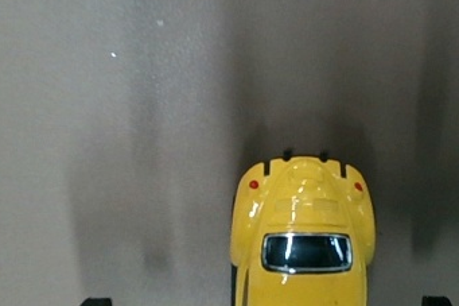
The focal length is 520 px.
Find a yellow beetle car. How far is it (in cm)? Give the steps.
Location: (302, 251)
Edge pixels: (231, 290), (366, 295)
Span in pixels = sqrt((366 - 231)^2 + (295 - 290)^2) = 135 px
Real span: about 3.8 cm
Distance = focal length * real span / span in pixels = 520 * 3.8 / 135 = 14.6 cm
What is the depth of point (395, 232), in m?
0.179
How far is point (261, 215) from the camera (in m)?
0.144
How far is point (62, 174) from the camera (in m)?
0.166
